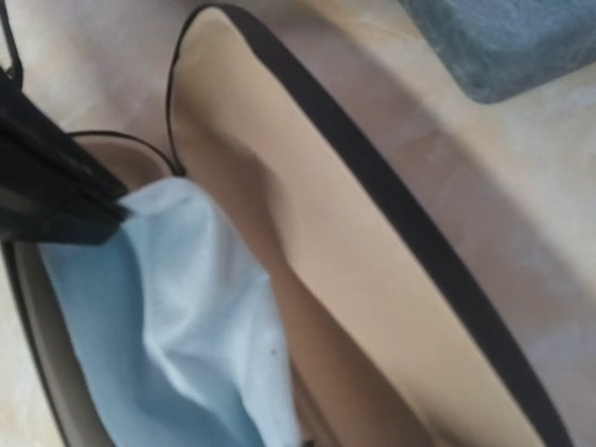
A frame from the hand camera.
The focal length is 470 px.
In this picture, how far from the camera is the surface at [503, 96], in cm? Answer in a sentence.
The z-distance from the camera to the surface at [503, 96] is 14.0 cm.
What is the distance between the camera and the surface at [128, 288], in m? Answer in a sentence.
The camera is separated from the surface at [128, 288] by 0.122 m.
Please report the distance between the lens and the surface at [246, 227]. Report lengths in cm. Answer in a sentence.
The surface at [246, 227] appears at a camera distance of 14.6 cm.
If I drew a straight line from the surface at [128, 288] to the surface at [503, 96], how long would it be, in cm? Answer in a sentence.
The distance from the surface at [128, 288] to the surface at [503, 96] is 12.5 cm.
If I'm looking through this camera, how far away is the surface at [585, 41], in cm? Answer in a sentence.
The surface at [585, 41] sits 12.1 cm from the camera.
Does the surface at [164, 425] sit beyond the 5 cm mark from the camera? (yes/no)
yes
